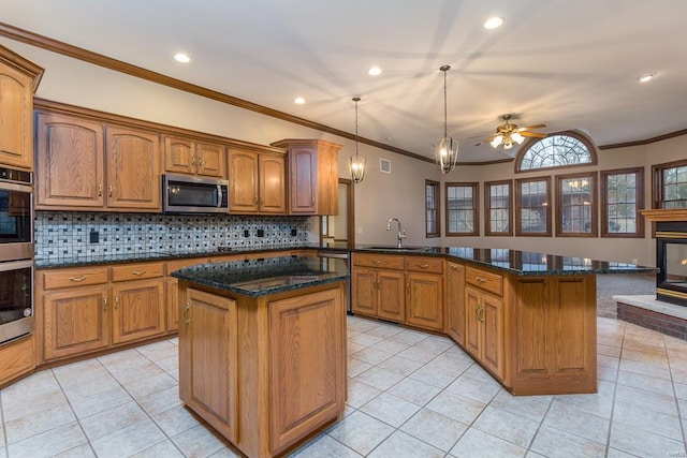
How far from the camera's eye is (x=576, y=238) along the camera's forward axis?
7.54 meters

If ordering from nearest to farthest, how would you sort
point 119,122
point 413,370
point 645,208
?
point 413,370 → point 119,122 → point 645,208

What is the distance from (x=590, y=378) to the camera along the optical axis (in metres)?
2.31

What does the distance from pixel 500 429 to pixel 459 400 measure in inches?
13.4

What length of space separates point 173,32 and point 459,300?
3521 mm

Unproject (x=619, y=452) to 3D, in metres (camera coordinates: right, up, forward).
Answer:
(1.41, -1.14, 1.71)

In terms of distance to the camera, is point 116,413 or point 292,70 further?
point 292,70

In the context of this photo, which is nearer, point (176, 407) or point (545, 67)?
point (176, 407)

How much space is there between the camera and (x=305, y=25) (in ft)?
9.38

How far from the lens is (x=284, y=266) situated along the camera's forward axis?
2254 millimetres

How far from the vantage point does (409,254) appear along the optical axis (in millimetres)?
3658

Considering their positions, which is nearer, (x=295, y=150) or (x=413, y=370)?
(x=413, y=370)

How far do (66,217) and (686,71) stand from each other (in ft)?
22.3

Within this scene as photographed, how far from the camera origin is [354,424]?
6.46ft

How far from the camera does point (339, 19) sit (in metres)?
2.79

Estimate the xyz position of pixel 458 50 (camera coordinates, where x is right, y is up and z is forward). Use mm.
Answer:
(1136, 1754, 3281)

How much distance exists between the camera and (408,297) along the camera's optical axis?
3.71 meters

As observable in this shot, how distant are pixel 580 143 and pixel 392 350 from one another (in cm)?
714

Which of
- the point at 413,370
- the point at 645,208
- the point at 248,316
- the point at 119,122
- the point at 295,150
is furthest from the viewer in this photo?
the point at 645,208

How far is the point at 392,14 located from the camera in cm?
273

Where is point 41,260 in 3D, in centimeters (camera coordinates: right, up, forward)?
(-274, -28, 302)

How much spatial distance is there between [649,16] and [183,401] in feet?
15.1

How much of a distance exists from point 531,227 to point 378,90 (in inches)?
235
